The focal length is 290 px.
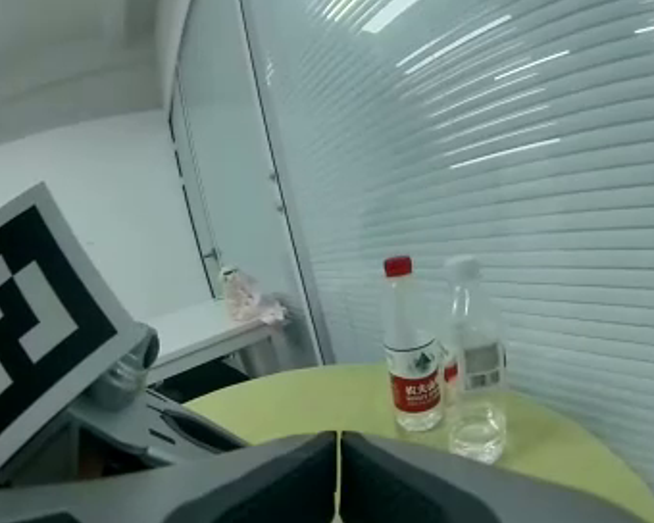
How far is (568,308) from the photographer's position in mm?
312

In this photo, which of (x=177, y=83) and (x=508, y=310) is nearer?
(x=508, y=310)

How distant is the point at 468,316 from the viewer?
9.40 inches

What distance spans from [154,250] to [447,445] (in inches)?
106.39

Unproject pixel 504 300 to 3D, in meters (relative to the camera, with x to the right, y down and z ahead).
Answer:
(0.269, 0.056, 0.392)

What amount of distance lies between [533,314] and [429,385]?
19.1 centimetres

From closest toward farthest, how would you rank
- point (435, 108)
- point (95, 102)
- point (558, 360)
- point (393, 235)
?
point (558, 360)
point (435, 108)
point (393, 235)
point (95, 102)

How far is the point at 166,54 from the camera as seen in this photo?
1.88 m

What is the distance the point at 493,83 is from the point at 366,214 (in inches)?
13.53

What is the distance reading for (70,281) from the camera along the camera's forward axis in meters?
0.07

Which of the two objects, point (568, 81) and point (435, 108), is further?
point (435, 108)

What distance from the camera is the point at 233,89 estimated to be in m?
0.98

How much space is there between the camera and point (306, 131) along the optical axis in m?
0.70

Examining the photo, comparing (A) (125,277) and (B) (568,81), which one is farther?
(A) (125,277)

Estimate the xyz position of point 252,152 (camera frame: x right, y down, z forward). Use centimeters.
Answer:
(-25.2, -37.3, 95.8)

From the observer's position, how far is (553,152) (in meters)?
0.29

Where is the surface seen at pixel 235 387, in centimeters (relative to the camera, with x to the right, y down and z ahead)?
(-20.2, 27.3, 58.4)

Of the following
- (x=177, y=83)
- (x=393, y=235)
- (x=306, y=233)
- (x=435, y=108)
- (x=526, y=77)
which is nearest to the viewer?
(x=526, y=77)

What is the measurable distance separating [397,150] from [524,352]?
0.40 meters

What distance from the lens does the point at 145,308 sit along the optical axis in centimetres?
232.0

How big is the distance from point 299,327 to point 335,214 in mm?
455

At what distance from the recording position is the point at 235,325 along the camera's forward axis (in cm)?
94.1

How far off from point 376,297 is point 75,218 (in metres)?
2.71
